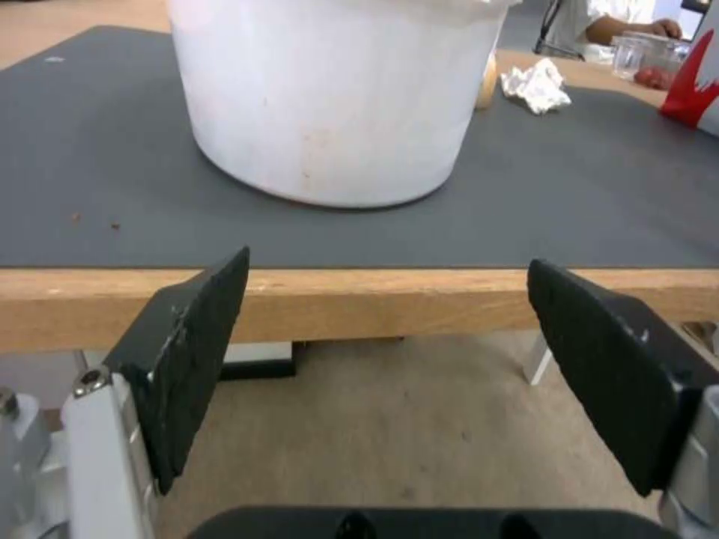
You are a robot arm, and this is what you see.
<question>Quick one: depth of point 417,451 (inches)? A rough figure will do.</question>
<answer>Close to 39 in.</answer>
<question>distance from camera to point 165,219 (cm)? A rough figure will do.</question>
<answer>Looks like 18 cm.</answer>
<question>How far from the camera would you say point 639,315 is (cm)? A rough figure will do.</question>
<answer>Maybe 9 cm.</answer>
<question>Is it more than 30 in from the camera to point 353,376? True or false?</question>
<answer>True.</answer>
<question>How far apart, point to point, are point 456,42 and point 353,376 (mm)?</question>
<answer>It's about 1046 mm.</answer>
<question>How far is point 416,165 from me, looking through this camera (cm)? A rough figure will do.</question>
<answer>Estimated at 20 cm.</answer>
